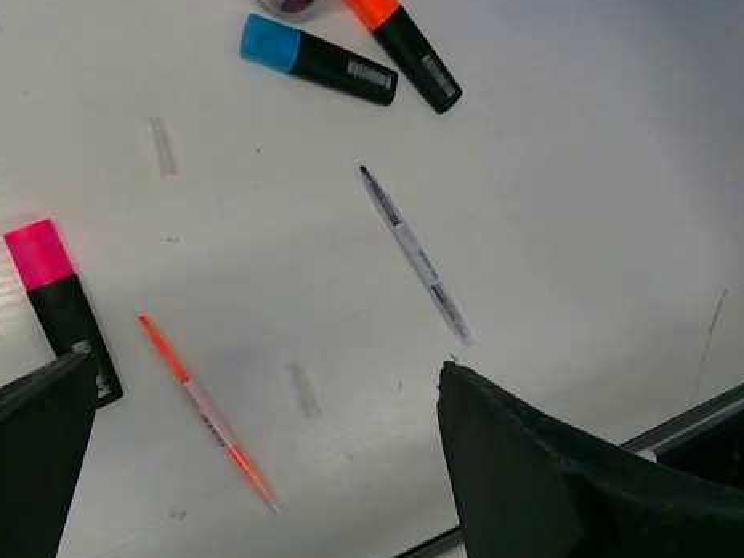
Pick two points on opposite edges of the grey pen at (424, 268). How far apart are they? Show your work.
True size ≈ 14.5 cm
Edge pixels: (362, 165), (469, 344)
Apparent size = sqrt((469 - 362)^2 + (344 - 165)^2) = 209 px
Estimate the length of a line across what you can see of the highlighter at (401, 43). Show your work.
True size ≈ 2.6 cm
Edge pixels: (388, 54), (419, 29)
Apparent size = sqrt((419 - 388)^2 + (54 - 29)^2) = 40 px
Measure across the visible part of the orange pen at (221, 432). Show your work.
True size ≈ 14.5 cm
Edge pixels: (144, 315), (273, 510)
Apparent size = sqrt((273 - 144)^2 + (510 - 315)^2) = 234 px
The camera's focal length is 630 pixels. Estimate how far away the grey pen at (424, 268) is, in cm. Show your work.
Distance from the camera = focal length * true size / apparent size = 630 * 14.5 / 209 = 43.7 cm
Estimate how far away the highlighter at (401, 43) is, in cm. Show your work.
Distance from the camera = focal length * true size / apparent size = 630 * 2.6 / 40 = 41.0 cm
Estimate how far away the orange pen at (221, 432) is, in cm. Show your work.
Distance from the camera = focal length * true size / apparent size = 630 * 14.5 / 234 = 39.0 cm
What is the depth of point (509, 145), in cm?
45.7
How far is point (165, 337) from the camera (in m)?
0.37
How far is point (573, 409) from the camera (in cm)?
47.7
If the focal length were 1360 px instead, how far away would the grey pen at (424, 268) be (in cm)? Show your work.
Distance from the camera = focal length * true size / apparent size = 1360 * 14.5 / 209 = 94.4 cm
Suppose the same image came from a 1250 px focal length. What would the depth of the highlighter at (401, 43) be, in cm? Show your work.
Distance from the camera = focal length * true size / apparent size = 1250 * 2.6 / 40 = 81.2 cm
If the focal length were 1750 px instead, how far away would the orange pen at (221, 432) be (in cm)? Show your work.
Distance from the camera = focal length * true size / apparent size = 1750 * 14.5 / 234 = 108.4 cm
